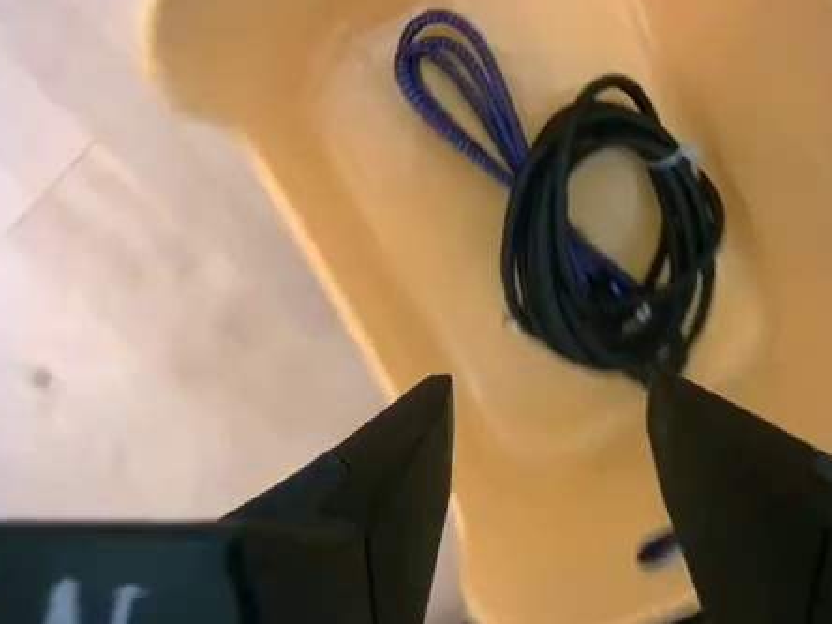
finger-to-yellow bin @ <827, 197> gap (cm) = 10.9
